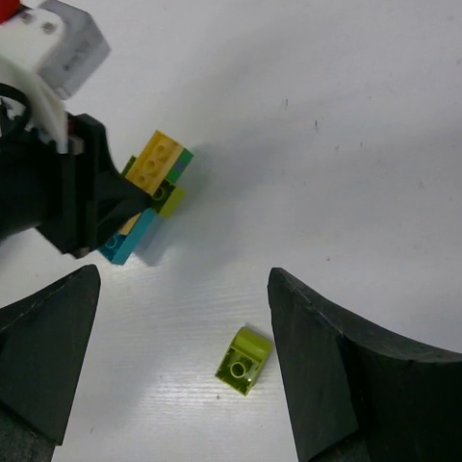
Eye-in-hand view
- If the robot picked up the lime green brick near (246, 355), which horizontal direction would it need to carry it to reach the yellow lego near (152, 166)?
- left
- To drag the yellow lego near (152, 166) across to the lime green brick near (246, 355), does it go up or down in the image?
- down
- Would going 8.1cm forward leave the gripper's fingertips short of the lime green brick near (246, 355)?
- nope
